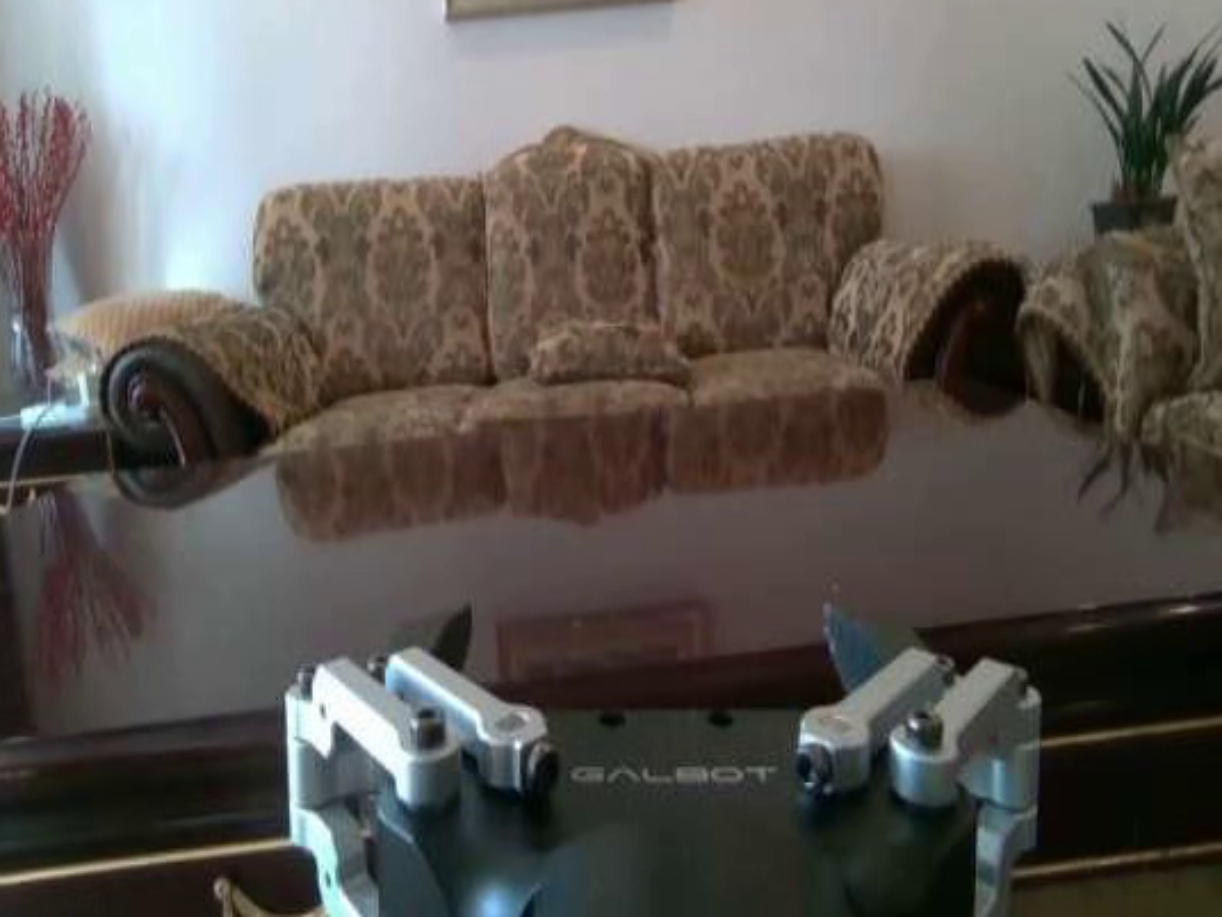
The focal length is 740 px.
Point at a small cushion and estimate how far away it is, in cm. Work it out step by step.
Location: (582, 350)
Edges: (534, 351), (680, 354)
Size in pixels = sqrt((680 - 534)^2 + (354 - 351)^2) = 146 px
Real size ≈ 38.7 cm
Depth = focal length * real size / size in pixels = 740 * 38.7 / 146 = 196.2 cm
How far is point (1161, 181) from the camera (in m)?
2.415
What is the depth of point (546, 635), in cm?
68.4
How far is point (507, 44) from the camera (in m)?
2.624
